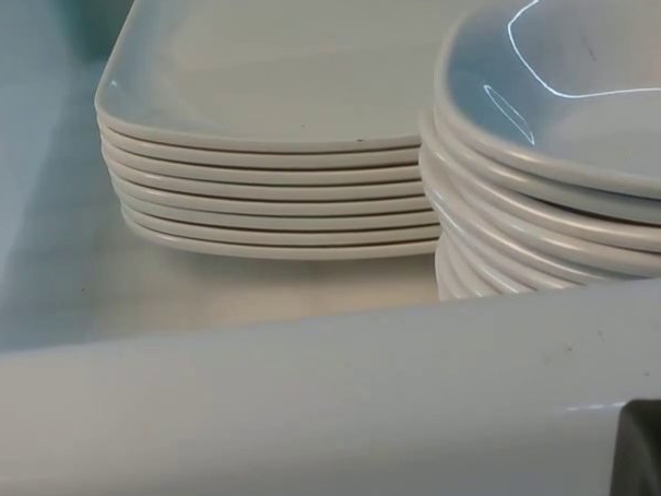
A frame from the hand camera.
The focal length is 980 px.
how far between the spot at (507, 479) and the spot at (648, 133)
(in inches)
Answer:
6.1 in
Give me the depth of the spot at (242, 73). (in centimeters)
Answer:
42.9 cm
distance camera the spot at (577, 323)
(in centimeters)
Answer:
15.5 cm
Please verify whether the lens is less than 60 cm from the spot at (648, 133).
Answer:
yes
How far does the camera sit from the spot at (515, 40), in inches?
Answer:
11.2 in
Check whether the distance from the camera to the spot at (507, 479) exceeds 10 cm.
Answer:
yes
